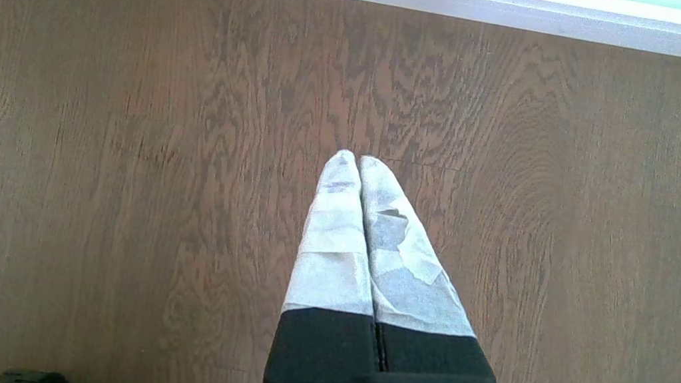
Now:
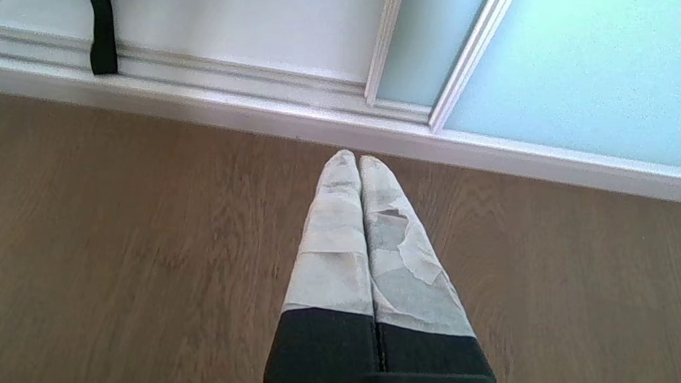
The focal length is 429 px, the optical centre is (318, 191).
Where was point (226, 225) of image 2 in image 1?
[220, 110]
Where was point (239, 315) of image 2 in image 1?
[241, 218]
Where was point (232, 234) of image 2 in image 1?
[229, 121]
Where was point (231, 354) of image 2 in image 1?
[235, 260]
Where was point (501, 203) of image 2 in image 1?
[568, 81]
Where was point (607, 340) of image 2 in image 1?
[662, 249]
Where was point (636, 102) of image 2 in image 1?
out of view
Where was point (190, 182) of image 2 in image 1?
[171, 53]
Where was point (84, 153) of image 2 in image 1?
[33, 15]
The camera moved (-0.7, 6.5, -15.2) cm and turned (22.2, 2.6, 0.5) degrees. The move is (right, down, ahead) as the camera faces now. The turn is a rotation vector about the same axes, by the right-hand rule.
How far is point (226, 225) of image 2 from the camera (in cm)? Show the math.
Match in image 1: (220, 110)
Lens distortion: small
Without the rotation = (220, 110) rotated by (-22.2, -2.6, -0.5) degrees = (199, 279)
Disparity in y = 279 - 225 = 54 px
Pixels from centre = 279 - 191 = 88 px
Depth = (focal length × move down - pixels from centre × move ahead) / disparity = (429 × 6.5 - 88 × (-15.2)) / 54 = (2788.5 - (-1337.6)) / 54 = 4126.1 / 54 = 76.4 cm
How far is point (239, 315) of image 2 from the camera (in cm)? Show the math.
Match in image 1: (241, 218)
Lens distortion: small
Without the rotation = (241, 218) rotated by (-22.2, -2.6, -0.5) degrees = (212, 401)
Disparity in y = 401 - 315 = 86 px
Pixels from centre = 401 - 191 = 210 px
Depth = (focal length × move down - pixels from centre × move ahead) / disparity = (429 × 6.5 - 210 × (-15.2)) / 86 = (2788.5 - (-3192)) / 86 = 5980.5 / 86 = 69.5 cm
